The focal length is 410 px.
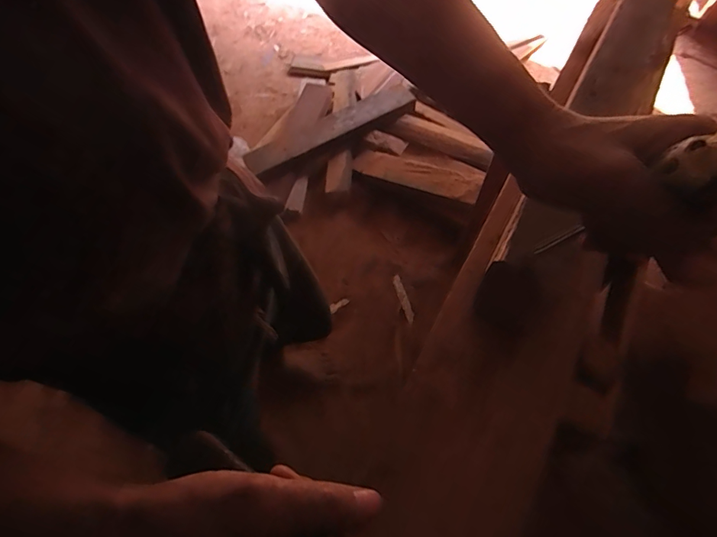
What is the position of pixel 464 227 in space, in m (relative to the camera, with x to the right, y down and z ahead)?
(0.330, -0.126, 1.275)

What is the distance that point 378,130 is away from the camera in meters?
1.584

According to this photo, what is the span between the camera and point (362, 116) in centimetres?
149.4

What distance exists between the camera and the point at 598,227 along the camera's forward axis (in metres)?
0.258

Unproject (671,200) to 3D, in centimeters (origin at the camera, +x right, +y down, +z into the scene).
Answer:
(15.4, -3.3, 20.1)

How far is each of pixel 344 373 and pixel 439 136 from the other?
2.870ft

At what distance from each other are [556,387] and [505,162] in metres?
0.275

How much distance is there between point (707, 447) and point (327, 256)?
102.9 centimetres

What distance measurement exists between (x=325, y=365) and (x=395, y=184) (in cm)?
62.3

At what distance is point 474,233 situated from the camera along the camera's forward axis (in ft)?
4.122

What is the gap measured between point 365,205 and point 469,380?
105.4 centimetres

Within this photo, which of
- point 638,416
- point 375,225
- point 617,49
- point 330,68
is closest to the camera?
point 617,49

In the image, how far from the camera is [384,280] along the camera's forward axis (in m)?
1.309

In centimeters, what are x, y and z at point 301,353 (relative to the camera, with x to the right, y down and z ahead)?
(-17.2, 25.6, 123.8)

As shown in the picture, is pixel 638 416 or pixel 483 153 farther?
pixel 483 153

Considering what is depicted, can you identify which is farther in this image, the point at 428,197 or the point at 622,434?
the point at 428,197

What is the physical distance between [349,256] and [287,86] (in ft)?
3.020

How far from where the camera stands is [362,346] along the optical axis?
1.245 metres

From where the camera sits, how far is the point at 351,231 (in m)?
1.396

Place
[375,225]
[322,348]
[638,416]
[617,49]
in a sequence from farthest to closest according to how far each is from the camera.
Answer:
[375,225], [322,348], [638,416], [617,49]

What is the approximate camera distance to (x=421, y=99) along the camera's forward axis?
1.623m

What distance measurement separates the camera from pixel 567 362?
45.7 centimetres

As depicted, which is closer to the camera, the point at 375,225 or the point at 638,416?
the point at 638,416
